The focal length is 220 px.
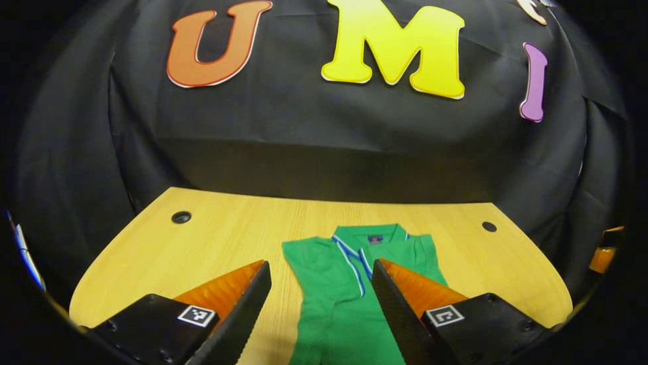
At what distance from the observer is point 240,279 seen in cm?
10.7

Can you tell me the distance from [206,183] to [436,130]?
0.604 meters

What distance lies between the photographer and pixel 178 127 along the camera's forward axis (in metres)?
0.435

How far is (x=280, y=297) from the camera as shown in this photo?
0.275m

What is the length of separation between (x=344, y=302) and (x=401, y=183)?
0.358 metres

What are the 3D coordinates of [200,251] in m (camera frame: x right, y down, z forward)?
(-0.239, 0.152, 0.340)

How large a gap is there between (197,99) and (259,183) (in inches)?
11.41

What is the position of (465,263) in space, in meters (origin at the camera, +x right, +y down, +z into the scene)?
(0.290, 0.193, 0.338)

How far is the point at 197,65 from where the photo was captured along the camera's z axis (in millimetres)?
374

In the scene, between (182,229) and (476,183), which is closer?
(182,229)

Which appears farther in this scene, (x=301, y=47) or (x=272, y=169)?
(x=272, y=169)

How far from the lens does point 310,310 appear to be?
251 millimetres

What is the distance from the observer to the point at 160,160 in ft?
1.572

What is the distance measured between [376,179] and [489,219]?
39.2 cm

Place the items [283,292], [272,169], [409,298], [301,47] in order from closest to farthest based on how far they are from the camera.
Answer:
[409,298]
[283,292]
[301,47]
[272,169]

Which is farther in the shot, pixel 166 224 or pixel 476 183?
pixel 476 183

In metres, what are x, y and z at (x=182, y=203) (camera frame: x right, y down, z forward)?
(-0.374, 0.064, 0.472)

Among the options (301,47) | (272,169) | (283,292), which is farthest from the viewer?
(272,169)

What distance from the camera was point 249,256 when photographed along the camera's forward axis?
350 millimetres

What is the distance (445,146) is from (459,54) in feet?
0.881

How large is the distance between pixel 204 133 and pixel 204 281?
36.9cm

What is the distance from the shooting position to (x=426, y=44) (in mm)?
339

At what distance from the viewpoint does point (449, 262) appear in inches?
13.67
